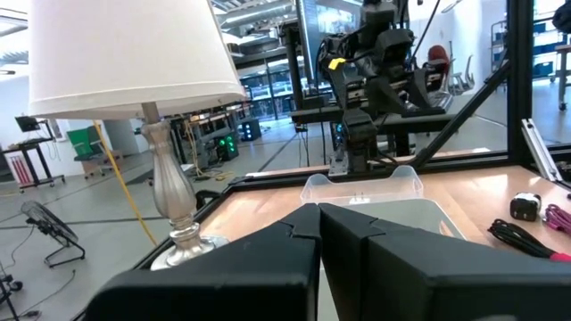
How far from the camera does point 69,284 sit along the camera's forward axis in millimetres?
2155

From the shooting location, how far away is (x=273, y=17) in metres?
4.70

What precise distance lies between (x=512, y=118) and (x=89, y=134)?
6091mm

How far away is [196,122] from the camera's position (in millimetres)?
4602

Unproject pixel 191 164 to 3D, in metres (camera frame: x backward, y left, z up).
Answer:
(-4.423, 1.479, -0.012)

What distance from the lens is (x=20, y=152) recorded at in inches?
189.45

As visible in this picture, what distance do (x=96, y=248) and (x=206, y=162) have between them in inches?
78.38

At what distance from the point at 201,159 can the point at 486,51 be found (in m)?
4.23

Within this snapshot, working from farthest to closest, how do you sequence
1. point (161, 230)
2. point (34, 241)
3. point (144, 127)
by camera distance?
point (34, 241) > point (161, 230) > point (144, 127)

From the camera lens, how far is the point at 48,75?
0.30 metres

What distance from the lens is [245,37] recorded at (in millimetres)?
4854

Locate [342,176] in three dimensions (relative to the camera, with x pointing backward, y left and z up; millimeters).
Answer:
(-768, -144, -35)

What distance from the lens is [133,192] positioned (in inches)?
161.81

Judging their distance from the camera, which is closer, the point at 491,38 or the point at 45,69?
the point at 45,69

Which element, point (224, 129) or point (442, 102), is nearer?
point (442, 102)

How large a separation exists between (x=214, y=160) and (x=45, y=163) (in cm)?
311.4

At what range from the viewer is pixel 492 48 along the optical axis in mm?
3656

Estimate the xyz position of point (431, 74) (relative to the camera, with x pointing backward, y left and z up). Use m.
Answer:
(-0.497, -0.248, 0.155)

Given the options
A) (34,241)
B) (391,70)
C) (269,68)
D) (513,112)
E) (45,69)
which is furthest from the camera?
(269,68)

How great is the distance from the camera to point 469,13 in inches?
145.77

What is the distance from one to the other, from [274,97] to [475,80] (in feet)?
9.66

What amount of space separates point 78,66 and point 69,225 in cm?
391.5

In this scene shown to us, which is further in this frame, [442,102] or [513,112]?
[442,102]
